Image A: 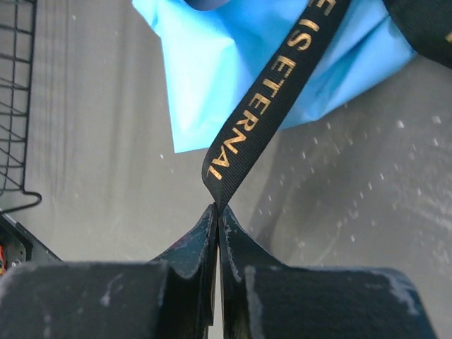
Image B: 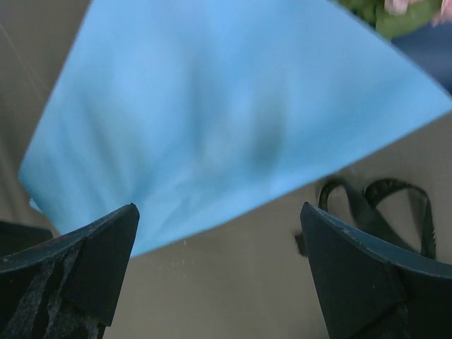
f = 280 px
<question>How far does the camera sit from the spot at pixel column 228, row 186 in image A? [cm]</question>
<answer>approximately 11.8 centimeters</answer>
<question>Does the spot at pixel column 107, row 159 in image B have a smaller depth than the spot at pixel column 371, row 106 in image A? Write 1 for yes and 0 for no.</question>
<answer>0</answer>
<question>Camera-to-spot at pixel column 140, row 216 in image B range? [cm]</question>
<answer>approximately 27.7 centimeters</answer>
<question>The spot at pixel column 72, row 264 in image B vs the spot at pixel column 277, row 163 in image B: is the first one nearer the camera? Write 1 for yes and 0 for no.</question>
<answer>1</answer>
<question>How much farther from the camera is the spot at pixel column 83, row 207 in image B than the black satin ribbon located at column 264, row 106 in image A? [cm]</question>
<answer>17.3 centimeters</answer>
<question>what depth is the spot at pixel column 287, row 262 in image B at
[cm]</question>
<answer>approximately 31.8 centimeters</answer>
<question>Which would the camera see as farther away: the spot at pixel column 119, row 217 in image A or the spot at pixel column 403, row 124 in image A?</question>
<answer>the spot at pixel column 119, row 217 in image A</answer>
